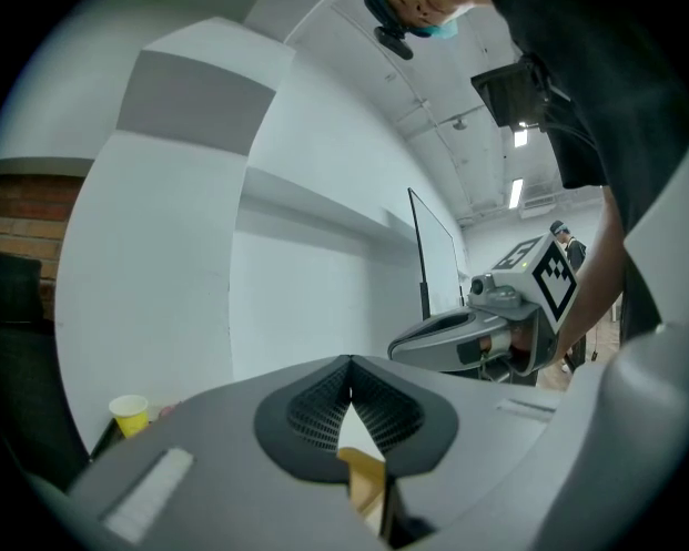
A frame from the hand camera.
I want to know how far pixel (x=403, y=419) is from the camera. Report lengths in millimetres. 58 millimetres.
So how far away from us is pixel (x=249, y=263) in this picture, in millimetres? 531 millimetres.
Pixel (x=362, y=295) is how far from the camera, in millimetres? Pixel (x=362, y=295) sits about 924 millimetres away.
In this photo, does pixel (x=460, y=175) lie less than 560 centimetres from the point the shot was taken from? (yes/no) yes
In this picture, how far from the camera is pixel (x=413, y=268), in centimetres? About 146.7 centimetres from the camera.
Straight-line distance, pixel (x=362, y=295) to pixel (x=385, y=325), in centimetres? The distance is about 29.6 centimetres.
